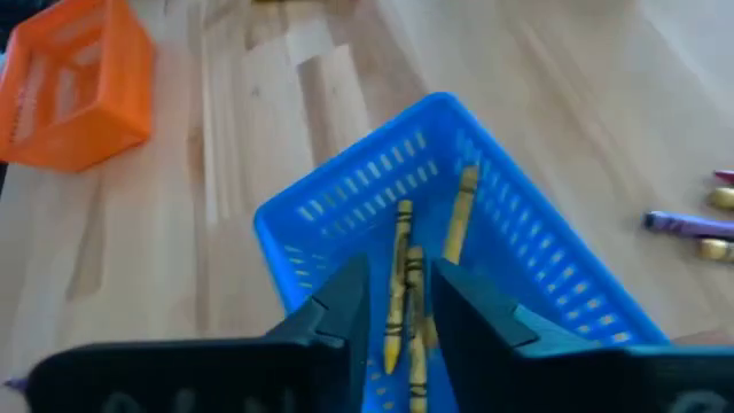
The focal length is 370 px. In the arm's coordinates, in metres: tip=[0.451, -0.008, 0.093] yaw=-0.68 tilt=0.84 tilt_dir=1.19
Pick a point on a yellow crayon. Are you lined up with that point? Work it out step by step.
Yellow crayon: pixel (393, 326)
Where the gripper would land, going straight down: (453, 316)
Gap right in the picture ≈ -0.030 m
Gap up in the picture ≈ -0.005 m
Picture right, in the arm's axes = (cos(yaw), sin(yaw)) = (cos(-0.68), sin(-0.68)) = (0.778, -0.629)
Picture up, in the arm's axes = (-sin(yaw), cos(yaw)) = (0.629, 0.778)
Move = gap right × picture right + gap up × picture up = -0.030 × (0.778, -0.629) + (-0.005) × (0.629, 0.778) = (-0.026, 0.015) m
Target = tip + move = (0.451, -0.008) + (-0.026, 0.015) = (0.425, 0.007) m
Distance to move = √((-0.026)² + 0.015²) = 0.030 m
Lined up (within 0.02 m)? 0.030 ≥ 0.02, so no
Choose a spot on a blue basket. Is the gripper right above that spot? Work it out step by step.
Blue basket: pixel (325, 223)
Where the gripper would land, going straight down: (453, 316)
Gap right in the picture ≈ -0.062 m
Gap up in the picture ≈ 0.050 m
Picture right, in the arm's axes = (cos(yaw), sin(yaw)) = (cos(-0.68), sin(-0.68)) = (0.778, -0.629)
Picture up, in the arm's axes = (-sin(yaw), cos(yaw)) = (0.629, 0.778)
Move = gap right × picture right + gap up × picture up = -0.062 × (0.778, -0.629) + 0.050 × (0.629, 0.778) = (-0.017, 0.078) m
Target = tip + move = (0.451, -0.008) + (-0.017, 0.078) = (0.434, 0.070) m
Distance to move = √((-0.017)² + 0.078²) = 0.080 m
Lined up (within 0.02 m)? 0.080 ≥ 0.02, so no
